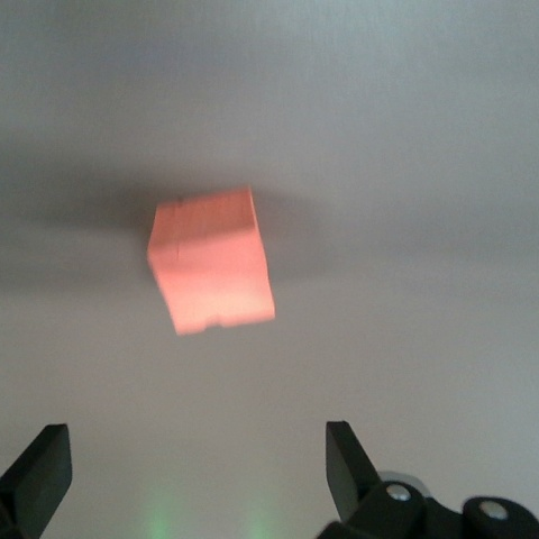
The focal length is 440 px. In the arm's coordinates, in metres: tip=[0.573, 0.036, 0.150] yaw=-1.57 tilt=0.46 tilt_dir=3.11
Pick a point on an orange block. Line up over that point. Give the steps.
Orange block: at (206, 252)
Spot straight below the gripper: (208, 280)
Gap right in the image ≈ -0.001 m
Gap up in the image ≈ 0.018 m
Image right, in the arm's axes = (cos(yaw), sin(yaw)) = (cos(-1.57), sin(-1.57)) = (0.001, -1.000)
Image up, in the arm's axes = (-sin(yaw), cos(yaw)) = (1.000, 0.001)
Move = gap right × image right + gap up × image up = -0.001 × (0.001, -1.000) + 0.018 × (1.000, 0.001) = (0.018, 0.001) m
Target = tip + move = (0.573, 0.036) + (0.018, 0.001) = (0.591, 0.037) m
Distance to move = √(0.018² + 0.001²) = 0.018 m
Already lined up (within 0.02 m)? 0.018 < 0.02, so yes
